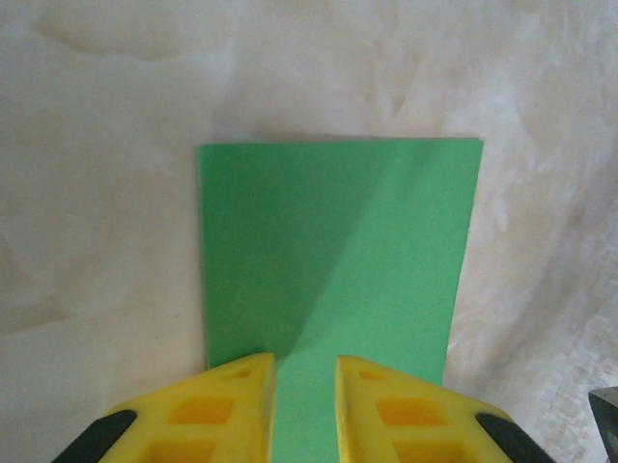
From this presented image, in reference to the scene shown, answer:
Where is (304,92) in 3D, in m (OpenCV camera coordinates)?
(0.000, -0.030, 0.081)

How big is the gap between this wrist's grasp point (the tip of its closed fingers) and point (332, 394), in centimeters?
2.6

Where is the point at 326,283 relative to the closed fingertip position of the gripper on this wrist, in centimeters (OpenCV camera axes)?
(0.6, -2.2, 0.7)

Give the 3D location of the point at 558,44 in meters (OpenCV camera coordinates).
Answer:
(0.094, -0.070, 0.139)

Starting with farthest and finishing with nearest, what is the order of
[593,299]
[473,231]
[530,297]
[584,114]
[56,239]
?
[593,299] > [530,297] > [584,114] > [473,231] > [56,239]

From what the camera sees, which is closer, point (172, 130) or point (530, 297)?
point (172, 130)

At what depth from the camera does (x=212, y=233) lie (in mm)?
77

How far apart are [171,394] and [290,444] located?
5.4 centimetres

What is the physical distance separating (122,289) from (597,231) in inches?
10.22

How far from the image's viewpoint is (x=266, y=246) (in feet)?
0.28

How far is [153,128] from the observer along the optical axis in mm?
65

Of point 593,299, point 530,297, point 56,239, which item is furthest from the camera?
point 593,299

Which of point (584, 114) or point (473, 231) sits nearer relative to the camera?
point (473, 231)

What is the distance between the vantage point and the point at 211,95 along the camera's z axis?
0.228 feet

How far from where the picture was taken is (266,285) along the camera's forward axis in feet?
0.29

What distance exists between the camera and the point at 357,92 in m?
0.09

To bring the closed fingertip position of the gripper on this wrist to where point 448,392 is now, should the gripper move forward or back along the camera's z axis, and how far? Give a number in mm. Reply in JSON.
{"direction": "back", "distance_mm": 22}

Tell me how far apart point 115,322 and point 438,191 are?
3.76 inches

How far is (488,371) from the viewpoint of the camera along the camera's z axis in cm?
18.3

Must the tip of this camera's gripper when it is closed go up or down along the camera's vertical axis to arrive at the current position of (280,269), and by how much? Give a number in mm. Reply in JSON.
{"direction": "up", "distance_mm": 26}

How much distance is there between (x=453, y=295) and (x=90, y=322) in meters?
0.12

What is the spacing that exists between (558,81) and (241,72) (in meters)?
0.14

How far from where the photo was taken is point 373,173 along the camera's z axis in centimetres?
9.9

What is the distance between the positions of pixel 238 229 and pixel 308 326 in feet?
0.12

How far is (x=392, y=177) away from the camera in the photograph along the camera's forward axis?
10.4 cm

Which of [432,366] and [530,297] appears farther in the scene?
[530,297]

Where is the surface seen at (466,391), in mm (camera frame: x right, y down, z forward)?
(76, 72, 174)
